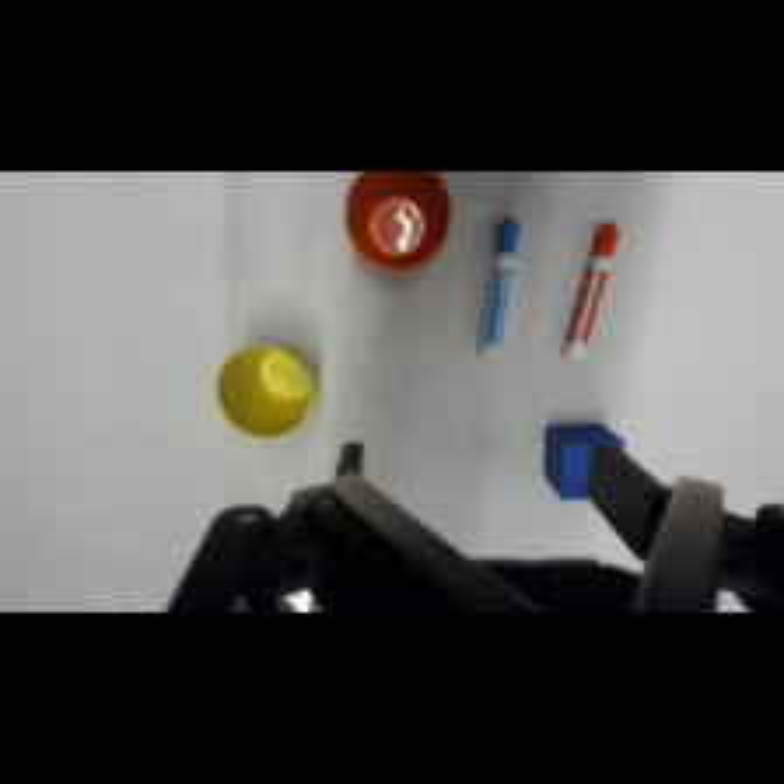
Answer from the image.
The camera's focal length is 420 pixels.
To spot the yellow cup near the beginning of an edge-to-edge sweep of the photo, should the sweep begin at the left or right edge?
left
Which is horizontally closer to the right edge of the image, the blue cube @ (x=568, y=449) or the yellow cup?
the blue cube
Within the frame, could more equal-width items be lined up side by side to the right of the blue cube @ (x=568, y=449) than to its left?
no
